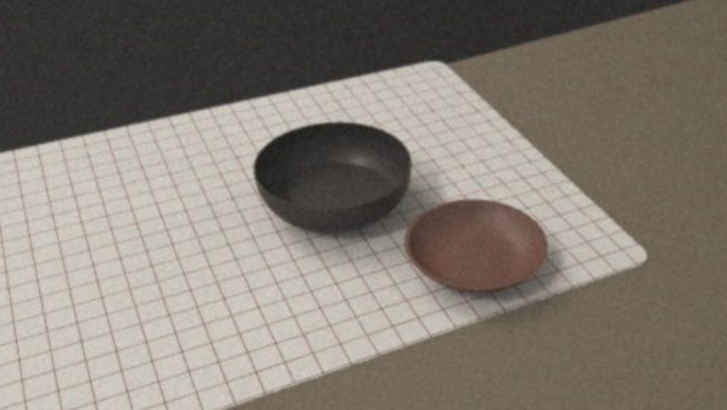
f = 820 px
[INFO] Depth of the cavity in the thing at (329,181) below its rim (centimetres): 3
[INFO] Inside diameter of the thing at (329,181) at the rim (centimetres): 11
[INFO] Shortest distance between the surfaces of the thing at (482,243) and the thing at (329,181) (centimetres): 2
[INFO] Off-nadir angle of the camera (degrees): 54
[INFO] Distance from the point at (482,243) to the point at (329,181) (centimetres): 13
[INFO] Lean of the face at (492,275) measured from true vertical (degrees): 88
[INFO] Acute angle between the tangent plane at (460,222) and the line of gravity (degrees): 54
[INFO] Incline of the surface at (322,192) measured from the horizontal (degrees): 0
